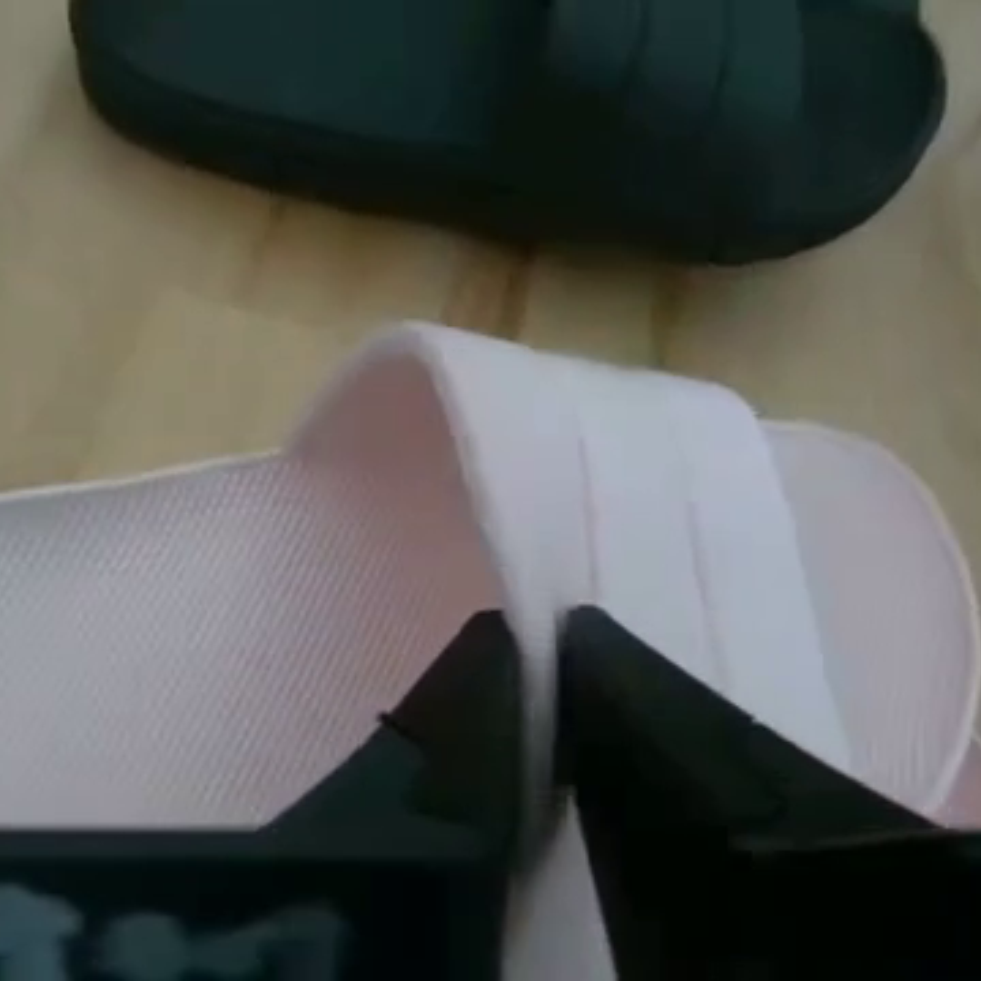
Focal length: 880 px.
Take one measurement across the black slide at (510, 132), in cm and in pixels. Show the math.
True size ≈ 22.0 cm
Edge pixels: (123, 132), (933, 132)
Apparent size = 933 - 123 = 810 px
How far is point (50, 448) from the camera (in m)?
0.190
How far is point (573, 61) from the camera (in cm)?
19.7
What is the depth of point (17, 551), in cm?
16.0
